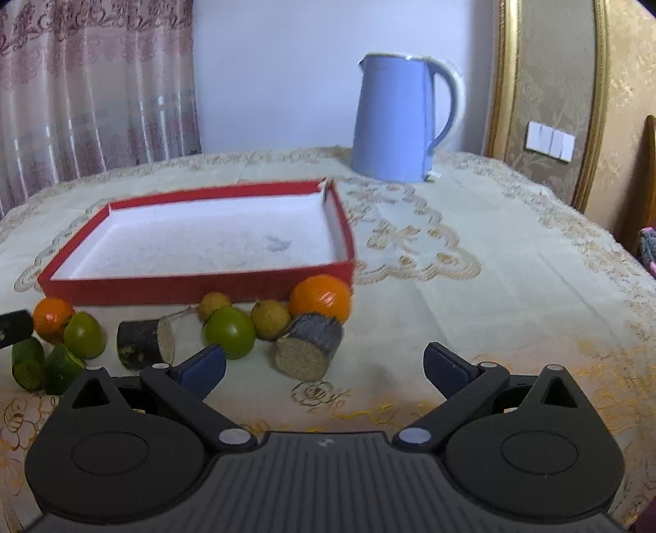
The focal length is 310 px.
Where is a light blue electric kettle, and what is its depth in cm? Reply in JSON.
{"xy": [404, 119], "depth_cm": 45.0}
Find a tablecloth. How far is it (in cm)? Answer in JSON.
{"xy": [472, 287], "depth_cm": 26.8}
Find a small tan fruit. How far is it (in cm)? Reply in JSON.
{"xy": [269, 319], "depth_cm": 20.3}
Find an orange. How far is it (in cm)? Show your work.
Position in the image: (321, 296)
Opposite edges: (290, 294), (352, 300)
Apparent size = sqrt((352 - 290)^2 + (300 - 294)^2) = 62 px
Actual size: about 4.2 cm
Distance = focal length * actual size / apparent size = 310 * 4.2 / 62 = 21.0 cm
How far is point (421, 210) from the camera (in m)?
0.40
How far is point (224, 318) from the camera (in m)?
0.19
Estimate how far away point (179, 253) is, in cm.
30.2
